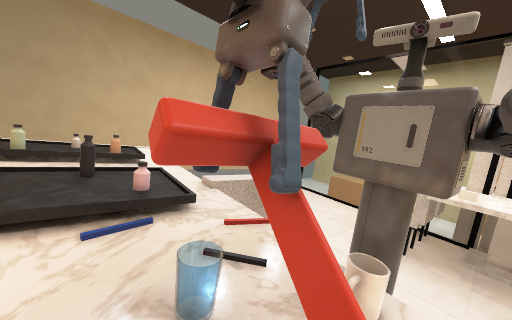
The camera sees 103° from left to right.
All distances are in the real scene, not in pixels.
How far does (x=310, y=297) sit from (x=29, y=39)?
5.09 metres

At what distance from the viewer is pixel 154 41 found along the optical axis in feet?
13.85

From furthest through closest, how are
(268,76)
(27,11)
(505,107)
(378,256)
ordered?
1. (27,11)
2. (378,256)
3. (505,107)
4. (268,76)

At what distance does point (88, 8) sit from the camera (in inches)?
138.88

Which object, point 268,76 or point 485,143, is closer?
point 268,76

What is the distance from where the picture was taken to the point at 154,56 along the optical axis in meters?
4.27

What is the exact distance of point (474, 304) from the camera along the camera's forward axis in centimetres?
167.1

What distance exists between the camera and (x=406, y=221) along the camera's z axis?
0.62 metres

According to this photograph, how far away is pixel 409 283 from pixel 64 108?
5426 mm

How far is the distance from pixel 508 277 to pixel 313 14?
326.8cm

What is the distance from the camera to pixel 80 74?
3.62m

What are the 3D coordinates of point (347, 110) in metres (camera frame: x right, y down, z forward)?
(0.308, -0.167, 0.686)

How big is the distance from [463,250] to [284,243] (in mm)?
3827

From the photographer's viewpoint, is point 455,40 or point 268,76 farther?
point 455,40

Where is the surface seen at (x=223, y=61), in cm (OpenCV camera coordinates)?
(-3.7, -11.2, 23.3)

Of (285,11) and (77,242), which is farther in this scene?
(77,242)

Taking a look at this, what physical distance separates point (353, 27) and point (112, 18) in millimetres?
4245

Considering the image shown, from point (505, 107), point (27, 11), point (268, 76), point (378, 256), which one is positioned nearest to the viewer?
point (268, 76)

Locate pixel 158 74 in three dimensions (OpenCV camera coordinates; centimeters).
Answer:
(-209.4, -183.6, 437.9)

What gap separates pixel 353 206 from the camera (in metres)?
3.90

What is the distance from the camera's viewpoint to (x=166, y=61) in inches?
174.34

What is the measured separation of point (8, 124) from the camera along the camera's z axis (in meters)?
3.21

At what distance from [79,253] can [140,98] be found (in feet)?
15.04
